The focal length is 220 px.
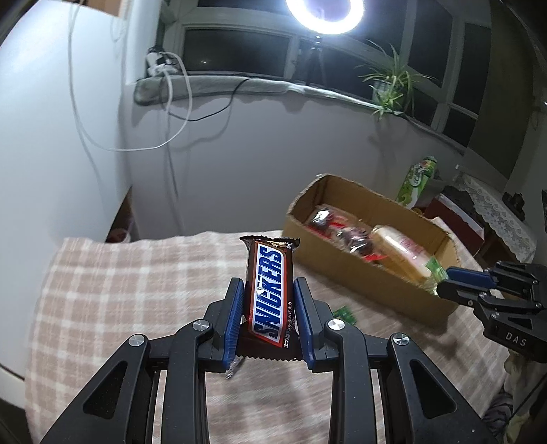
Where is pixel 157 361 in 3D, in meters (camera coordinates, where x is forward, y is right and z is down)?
(0.059, -0.042, 0.051)

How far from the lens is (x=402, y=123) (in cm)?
67.0

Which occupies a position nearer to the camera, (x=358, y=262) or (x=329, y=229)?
(x=358, y=262)

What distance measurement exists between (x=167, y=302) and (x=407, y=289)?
25.9cm

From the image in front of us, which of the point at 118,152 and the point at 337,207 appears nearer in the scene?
the point at 337,207

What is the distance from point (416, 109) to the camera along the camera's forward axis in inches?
56.70

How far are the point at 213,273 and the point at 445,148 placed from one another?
118.2 centimetres

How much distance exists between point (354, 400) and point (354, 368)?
0.013 meters

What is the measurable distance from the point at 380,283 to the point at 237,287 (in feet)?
0.592

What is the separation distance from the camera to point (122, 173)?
1.613 feet

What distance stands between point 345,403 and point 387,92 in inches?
29.63

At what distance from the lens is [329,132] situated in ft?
2.109

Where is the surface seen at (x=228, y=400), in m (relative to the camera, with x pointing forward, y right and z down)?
(0.133, -0.037, 0.151)

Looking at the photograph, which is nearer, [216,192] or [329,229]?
[329,229]

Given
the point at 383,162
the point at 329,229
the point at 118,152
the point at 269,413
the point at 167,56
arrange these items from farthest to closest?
the point at 383,162 > the point at 167,56 > the point at 118,152 > the point at 329,229 > the point at 269,413

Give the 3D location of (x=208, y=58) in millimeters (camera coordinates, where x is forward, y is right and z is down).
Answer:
(968, -375, -966)

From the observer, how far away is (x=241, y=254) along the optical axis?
269 millimetres

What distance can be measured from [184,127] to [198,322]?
1.916 feet

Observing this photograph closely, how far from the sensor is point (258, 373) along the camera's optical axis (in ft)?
0.521

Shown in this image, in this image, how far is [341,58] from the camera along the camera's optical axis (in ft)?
3.590

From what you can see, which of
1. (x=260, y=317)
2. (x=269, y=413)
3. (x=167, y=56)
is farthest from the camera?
(x=167, y=56)

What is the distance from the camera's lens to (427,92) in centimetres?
129.8

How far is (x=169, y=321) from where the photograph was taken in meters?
0.181
